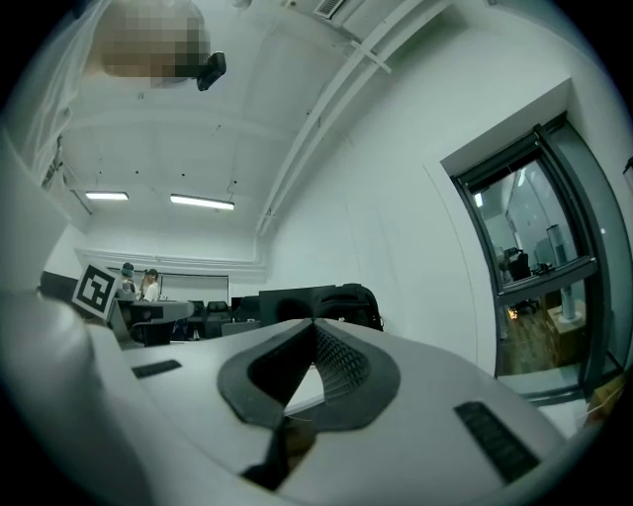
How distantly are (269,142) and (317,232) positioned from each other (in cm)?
160.8

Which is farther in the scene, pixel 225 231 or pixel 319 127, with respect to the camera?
pixel 225 231

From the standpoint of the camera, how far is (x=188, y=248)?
9.178ft

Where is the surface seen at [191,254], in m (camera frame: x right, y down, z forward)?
(-2.849, 0.103, 2.823)

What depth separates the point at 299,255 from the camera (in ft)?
7.52

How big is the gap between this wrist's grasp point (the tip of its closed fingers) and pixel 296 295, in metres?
0.94

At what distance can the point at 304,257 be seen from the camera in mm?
2153

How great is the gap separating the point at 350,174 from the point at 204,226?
11.328 ft

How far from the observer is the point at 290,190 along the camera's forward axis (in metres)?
2.74

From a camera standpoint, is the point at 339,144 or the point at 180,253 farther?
the point at 180,253

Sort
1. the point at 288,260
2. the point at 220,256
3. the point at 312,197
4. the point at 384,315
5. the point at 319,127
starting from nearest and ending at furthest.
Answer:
the point at 384,315 < the point at 319,127 < the point at 312,197 < the point at 288,260 < the point at 220,256

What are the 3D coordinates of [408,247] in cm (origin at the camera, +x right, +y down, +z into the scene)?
(61.3, -1.6, 89.8)

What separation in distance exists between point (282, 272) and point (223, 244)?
5.699 ft

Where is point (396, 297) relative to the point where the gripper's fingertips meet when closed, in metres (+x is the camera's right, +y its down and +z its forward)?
(0.567, 0.285, 0.844)

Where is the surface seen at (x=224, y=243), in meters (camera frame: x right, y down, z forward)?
(-2.243, -0.155, 3.291)

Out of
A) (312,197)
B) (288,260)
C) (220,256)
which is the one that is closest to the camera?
(312,197)

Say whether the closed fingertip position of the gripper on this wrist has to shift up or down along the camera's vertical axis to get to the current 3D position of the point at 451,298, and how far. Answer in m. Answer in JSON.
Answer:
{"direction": "down", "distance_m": 0.219}

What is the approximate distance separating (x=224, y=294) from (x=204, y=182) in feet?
8.40

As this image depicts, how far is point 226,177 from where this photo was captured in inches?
95.11

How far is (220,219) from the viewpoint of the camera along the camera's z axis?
10.562 ft

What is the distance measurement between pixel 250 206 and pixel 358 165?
2680 millimetres

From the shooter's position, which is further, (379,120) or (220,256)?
(220,256)

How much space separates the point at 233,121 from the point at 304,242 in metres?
2.01

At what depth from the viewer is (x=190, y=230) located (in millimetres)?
2856

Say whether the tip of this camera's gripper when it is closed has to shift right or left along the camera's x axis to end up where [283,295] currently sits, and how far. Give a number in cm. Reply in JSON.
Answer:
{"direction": "left", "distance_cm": 21.7}

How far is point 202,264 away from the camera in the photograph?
292.2cm

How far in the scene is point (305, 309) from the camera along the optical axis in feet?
3.14
